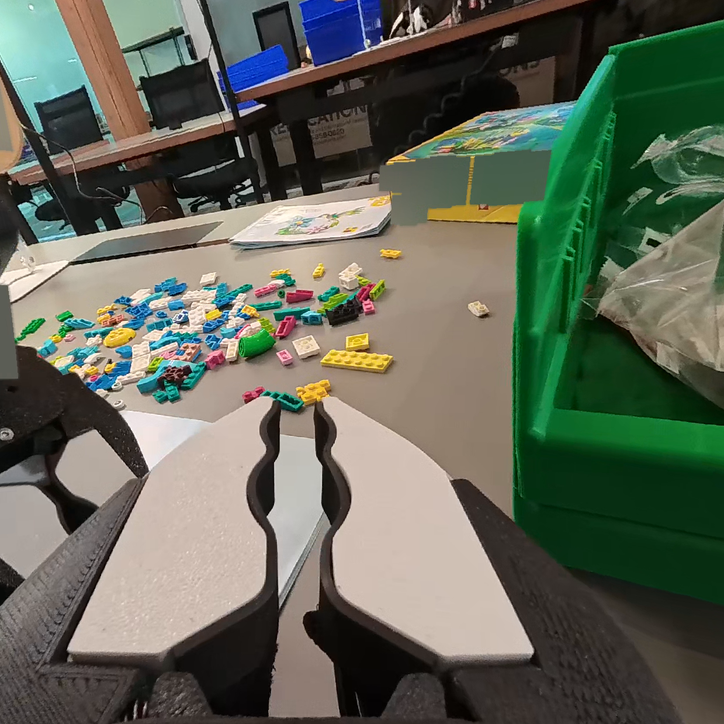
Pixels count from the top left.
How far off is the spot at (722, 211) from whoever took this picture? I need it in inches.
6.5 in.
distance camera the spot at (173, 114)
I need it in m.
3.079 m.
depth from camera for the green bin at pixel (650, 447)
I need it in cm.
11.9 cm.
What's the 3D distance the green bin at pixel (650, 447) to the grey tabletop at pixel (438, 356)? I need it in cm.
20.0 cm.
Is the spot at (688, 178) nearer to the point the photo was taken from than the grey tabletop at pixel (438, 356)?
Yes.
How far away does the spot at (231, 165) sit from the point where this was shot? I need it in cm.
284.7 cm.
